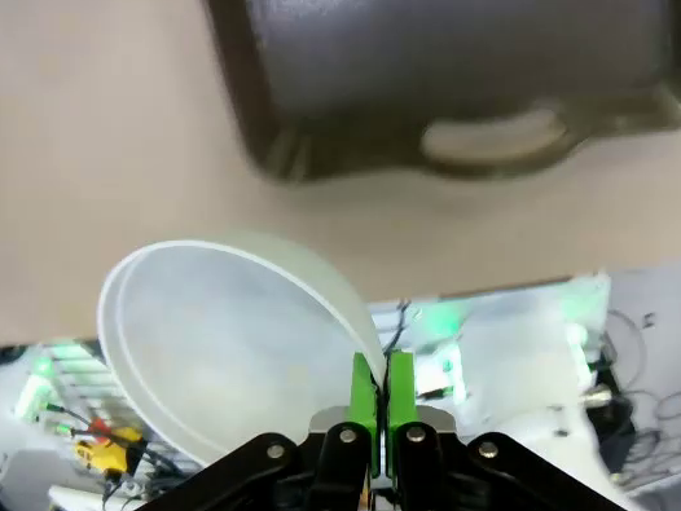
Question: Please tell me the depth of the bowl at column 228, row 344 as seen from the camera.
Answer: 7.5 inches.

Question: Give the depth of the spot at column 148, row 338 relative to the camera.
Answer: 7.2 inches.

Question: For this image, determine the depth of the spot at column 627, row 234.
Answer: 11.8 inches.

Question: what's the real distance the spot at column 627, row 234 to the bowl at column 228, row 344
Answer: 11.1 inches.

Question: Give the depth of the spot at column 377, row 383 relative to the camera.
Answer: 5.1 inches.

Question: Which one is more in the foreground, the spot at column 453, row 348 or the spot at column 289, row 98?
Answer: The spot at column 289, row 98.

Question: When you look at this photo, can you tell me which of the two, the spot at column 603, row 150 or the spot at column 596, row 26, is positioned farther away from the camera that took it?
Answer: The spot at column 603, row 150.

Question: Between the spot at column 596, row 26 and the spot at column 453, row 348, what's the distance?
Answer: 15.3 inches.

